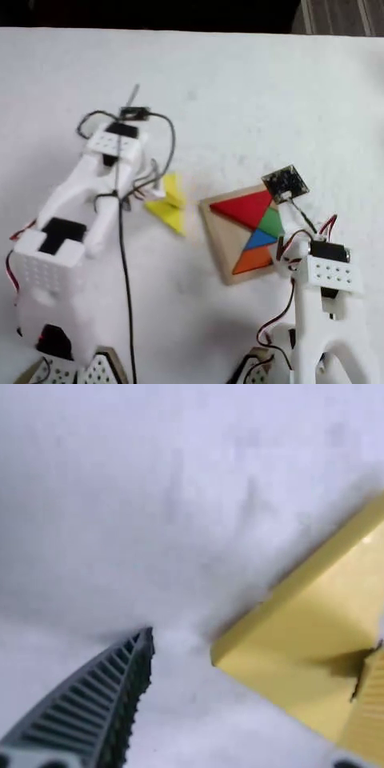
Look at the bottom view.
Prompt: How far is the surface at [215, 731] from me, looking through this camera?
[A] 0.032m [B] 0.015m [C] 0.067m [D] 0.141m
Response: [D]

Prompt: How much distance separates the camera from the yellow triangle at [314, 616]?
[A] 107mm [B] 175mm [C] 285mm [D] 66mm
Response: [A]

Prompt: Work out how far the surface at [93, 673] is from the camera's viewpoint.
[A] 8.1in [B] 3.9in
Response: [B]

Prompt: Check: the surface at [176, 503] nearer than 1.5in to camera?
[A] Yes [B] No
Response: [B]

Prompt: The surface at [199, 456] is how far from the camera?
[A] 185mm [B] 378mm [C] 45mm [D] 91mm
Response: [D]

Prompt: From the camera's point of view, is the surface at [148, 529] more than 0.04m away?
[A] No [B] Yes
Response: [B]

